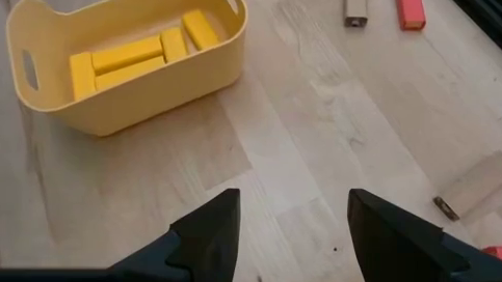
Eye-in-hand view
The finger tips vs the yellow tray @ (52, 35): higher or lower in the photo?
In the photo, the finger tips appear lower than the yellow tray @ (52, 35).
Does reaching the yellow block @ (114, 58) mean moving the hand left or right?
Left, no doubt.
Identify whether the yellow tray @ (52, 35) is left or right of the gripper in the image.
My answer: left.
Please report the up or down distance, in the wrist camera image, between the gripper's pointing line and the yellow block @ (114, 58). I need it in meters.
Roughly 0.015 m up.
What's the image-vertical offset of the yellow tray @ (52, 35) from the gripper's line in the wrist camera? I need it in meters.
I'd say 0.039 m up.
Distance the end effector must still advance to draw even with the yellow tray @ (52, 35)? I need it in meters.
It's 0.258 m.
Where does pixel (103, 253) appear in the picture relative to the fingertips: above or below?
In the picture, pixel (103, 253) is below the fingertips.
